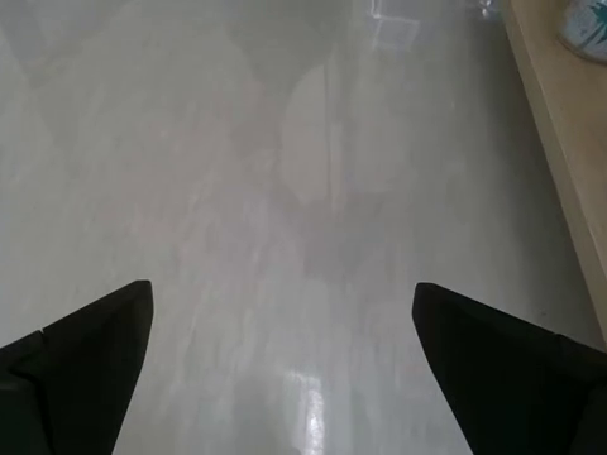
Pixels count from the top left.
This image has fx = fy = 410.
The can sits 13.3 in from the gripper's fingertips.
